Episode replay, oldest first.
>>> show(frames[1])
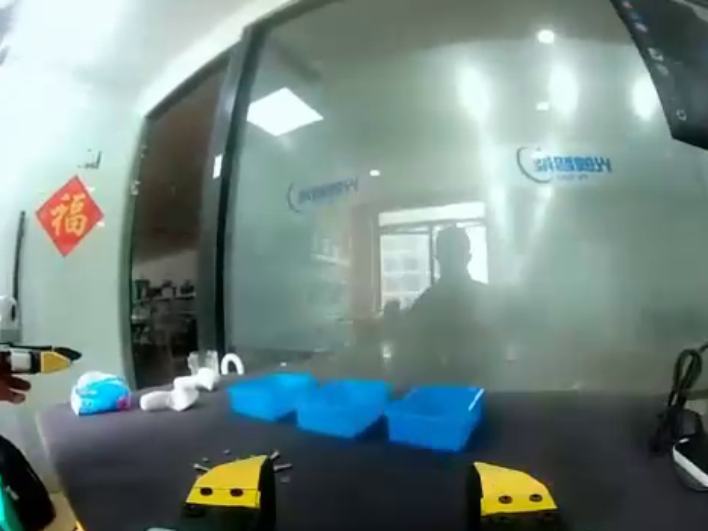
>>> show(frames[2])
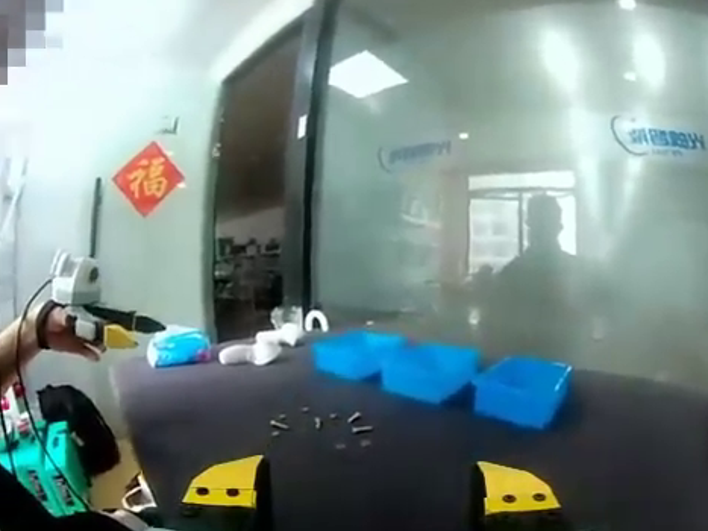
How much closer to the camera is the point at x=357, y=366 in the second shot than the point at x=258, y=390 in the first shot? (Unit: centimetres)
8.2 cm
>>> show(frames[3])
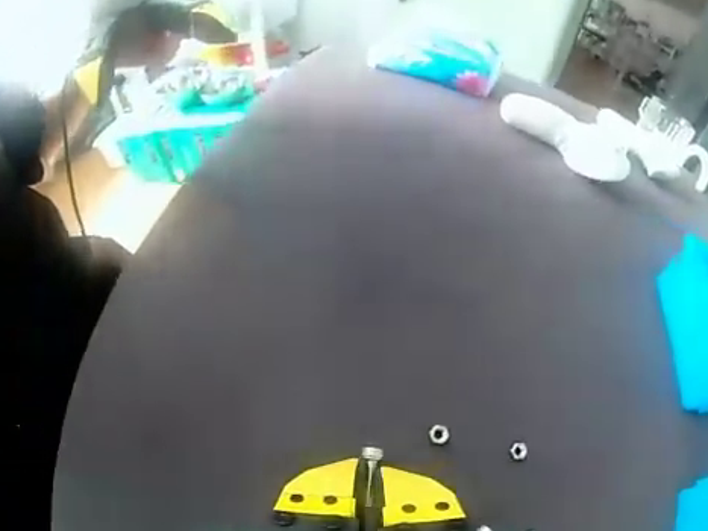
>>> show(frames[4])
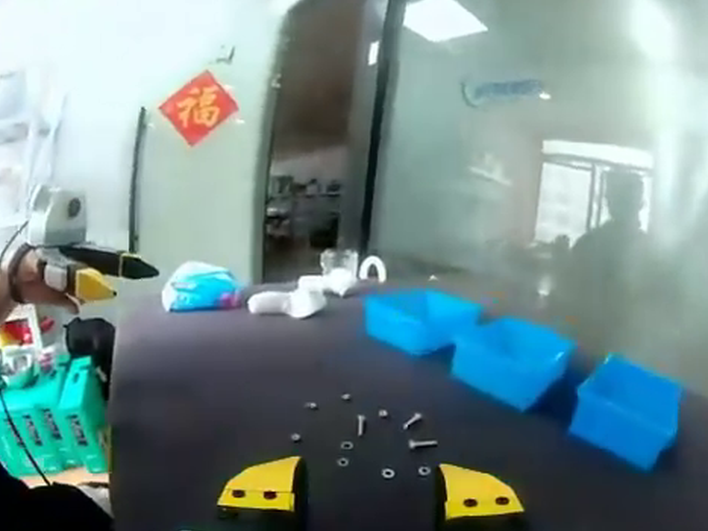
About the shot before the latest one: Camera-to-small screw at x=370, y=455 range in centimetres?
~11.2 cm
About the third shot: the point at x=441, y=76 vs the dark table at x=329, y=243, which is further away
the point at x=441, y=76
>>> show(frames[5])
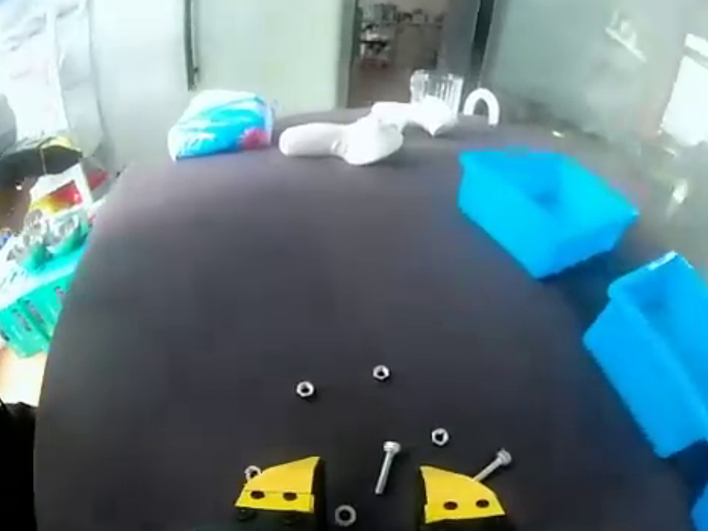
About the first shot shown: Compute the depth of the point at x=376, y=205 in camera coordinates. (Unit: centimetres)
~81.3 cm
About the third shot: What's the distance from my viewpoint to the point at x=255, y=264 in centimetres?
~16.8 cm
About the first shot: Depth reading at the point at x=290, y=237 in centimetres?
~93.4 cm
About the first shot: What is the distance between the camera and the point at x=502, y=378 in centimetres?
~62.7 cm
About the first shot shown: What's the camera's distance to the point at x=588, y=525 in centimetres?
~15.1 cm
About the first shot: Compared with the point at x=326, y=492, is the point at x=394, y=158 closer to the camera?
no
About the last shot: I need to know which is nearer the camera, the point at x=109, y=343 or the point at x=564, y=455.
the point at x=564, y=455
